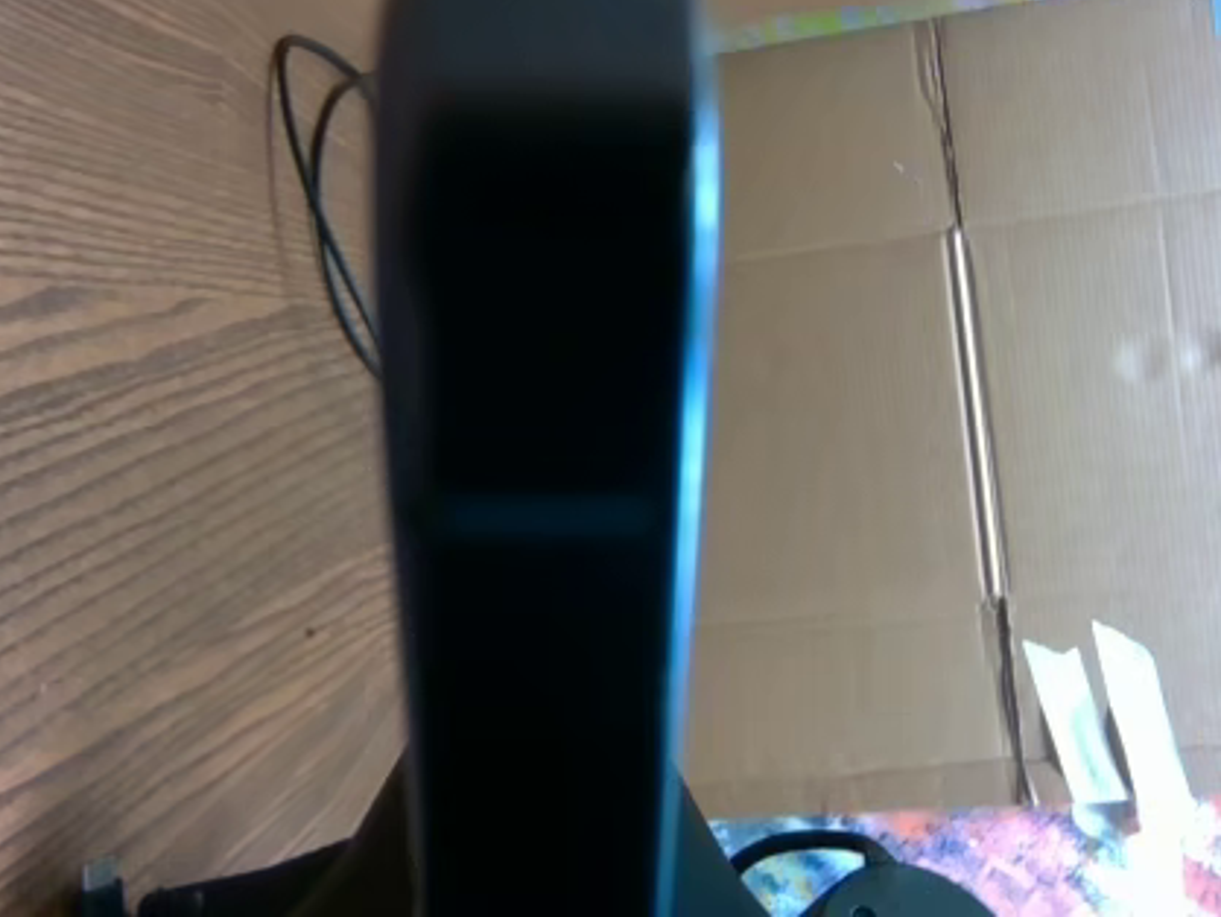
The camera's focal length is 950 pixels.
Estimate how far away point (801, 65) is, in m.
0.97
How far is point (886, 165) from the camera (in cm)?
96.9
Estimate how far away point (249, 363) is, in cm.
38.2
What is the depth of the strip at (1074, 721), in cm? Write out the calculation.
Physical size ≈ 17.1 cm
Opposite edges: (1049, 648), (1101, 800)
Size in the image = √((1101 − 1049)² + (800 − 648)²) = 161 px
Depth = focal length × physical size ÷ size in the image = 950 × 17.1 ÷ 161 = 100.9 cm
